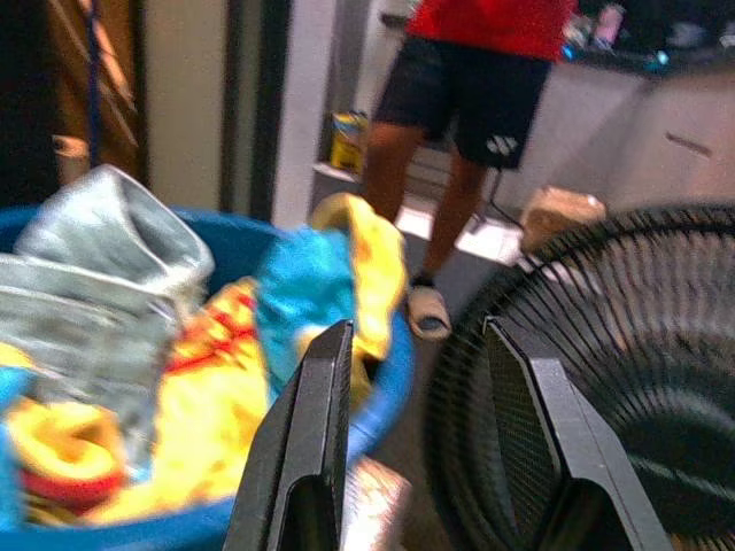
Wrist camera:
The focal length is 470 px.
- point [717, 220] depth: 281 millimeters
- point [648, 416] or point [194, 344] nearer camera: Point [648, 416]
- farther one between point [636, 216] and point [515, 154]: Point [515, 154]
- further back: point [267, 383] or point [299, 32]: Point [299, 32]
- point-to-point distance point [717, 220]–point [648, 416]: 129 millimeters
- spatial distance point [515, 154] to point [636, 216]: 894 millimeters
